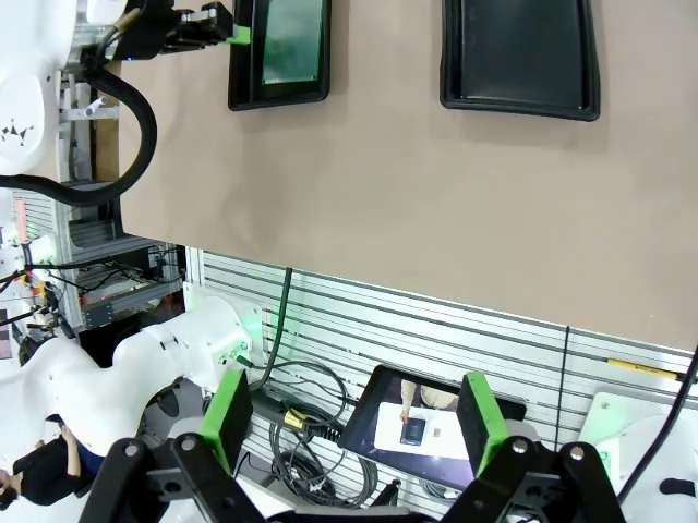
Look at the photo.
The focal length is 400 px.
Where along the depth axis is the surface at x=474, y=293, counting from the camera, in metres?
0.373 m
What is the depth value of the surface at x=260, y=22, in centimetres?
41.5 cm
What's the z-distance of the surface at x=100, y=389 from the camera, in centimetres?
47.8 cm
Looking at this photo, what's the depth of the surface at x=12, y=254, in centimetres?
116.6 cm
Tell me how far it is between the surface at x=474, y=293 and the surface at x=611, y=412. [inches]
11.8 in
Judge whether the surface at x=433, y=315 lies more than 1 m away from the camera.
No
